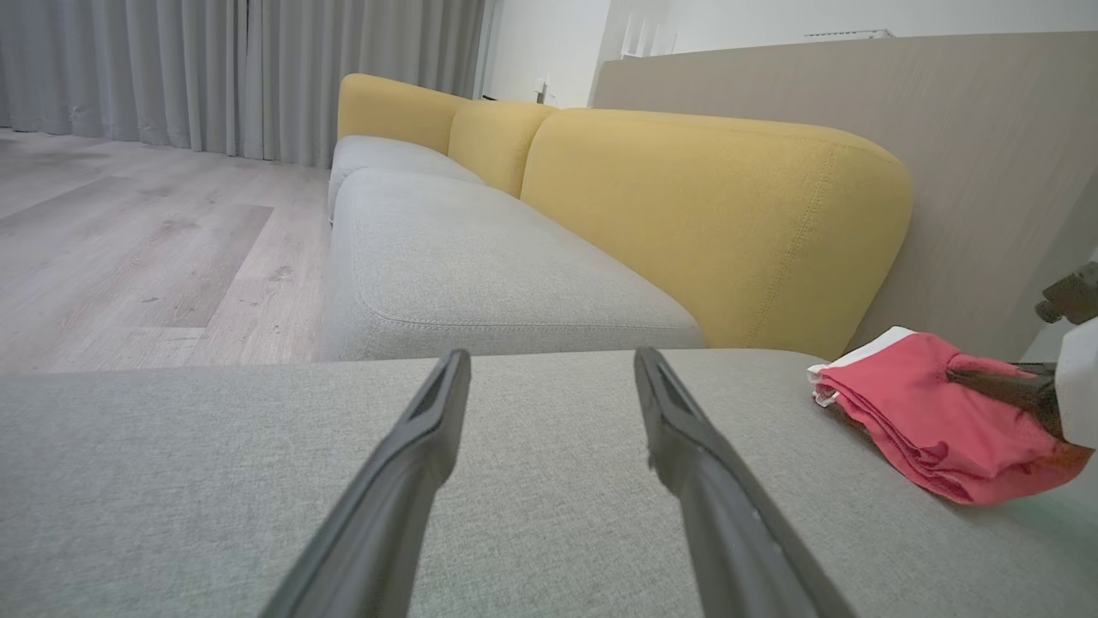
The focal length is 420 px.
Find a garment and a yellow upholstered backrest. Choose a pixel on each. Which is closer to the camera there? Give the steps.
Garment: at (962, 443), depth: about 30.7 cm
Yellow upholstered backrest: at (749, 209), depth: about 69.5 cm
Compare the depths: 30.7 < 69.5
Answer: garment
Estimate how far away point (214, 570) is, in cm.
15.0
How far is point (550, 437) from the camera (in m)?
0.27
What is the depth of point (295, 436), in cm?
22.4
